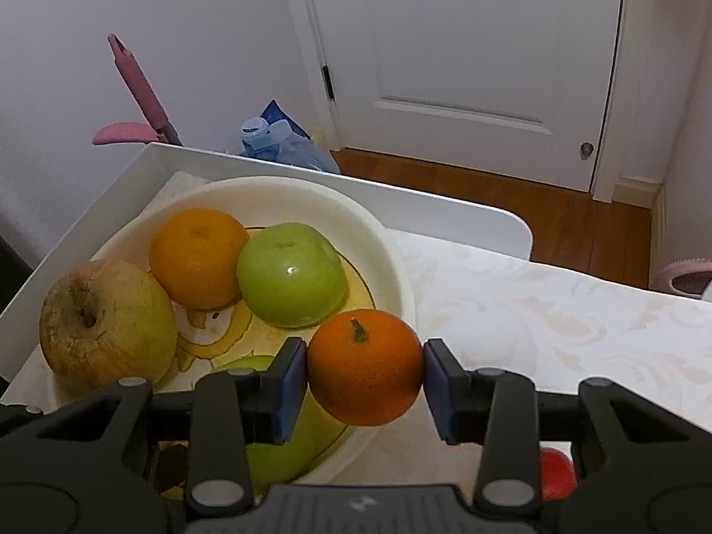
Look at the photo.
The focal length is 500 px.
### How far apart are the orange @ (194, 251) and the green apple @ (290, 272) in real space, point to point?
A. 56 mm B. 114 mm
A.

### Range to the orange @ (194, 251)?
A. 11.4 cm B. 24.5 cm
B.

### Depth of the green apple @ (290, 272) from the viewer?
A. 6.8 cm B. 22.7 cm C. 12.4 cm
B.

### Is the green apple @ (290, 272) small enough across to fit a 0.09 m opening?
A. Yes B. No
A.

